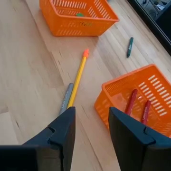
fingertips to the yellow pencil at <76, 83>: 15.8 cm
